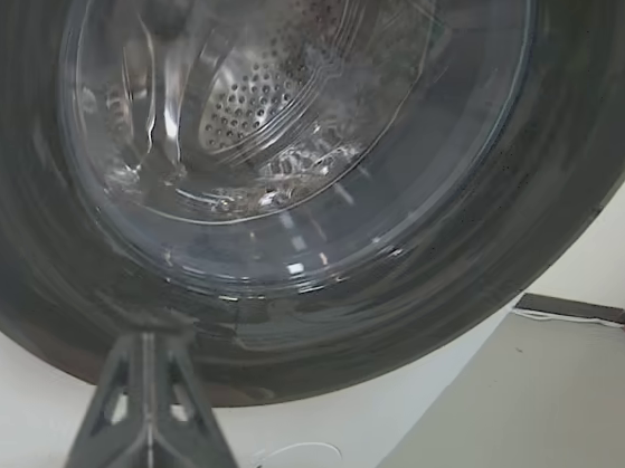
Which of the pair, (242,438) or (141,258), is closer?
(141,258)

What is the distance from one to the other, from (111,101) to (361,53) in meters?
0.175

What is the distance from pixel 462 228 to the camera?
451 millimetres

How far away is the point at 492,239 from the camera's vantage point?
455mm

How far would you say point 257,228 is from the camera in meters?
0.435

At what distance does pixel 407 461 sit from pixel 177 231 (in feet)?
1.900

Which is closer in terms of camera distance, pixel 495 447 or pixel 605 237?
pixel 495 447

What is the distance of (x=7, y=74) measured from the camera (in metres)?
0.260

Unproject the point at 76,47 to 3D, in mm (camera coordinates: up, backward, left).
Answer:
(107, -290, 131)

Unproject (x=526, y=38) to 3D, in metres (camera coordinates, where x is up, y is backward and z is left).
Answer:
(0.122, -0.395, -0.128)

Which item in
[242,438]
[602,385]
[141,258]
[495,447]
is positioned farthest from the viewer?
[602,385]

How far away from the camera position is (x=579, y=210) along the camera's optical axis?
456 millimetres

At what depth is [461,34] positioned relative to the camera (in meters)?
0.401

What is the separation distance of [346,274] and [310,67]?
0.160 metres

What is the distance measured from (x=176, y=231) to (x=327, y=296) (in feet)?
0.432

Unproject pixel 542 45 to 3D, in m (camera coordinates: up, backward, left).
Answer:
(0.117, -0.395, -0.137)

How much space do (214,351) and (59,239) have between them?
0.155 m

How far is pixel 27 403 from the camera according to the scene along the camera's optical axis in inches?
15.72

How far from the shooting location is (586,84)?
0.406m

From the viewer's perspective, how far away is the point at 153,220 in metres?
0.380

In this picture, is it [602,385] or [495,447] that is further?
[602,385]

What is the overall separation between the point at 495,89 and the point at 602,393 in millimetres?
963

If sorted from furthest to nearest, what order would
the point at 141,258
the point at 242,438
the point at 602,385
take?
the point at 602,385 → the point at 242,438 → the point at 141,258
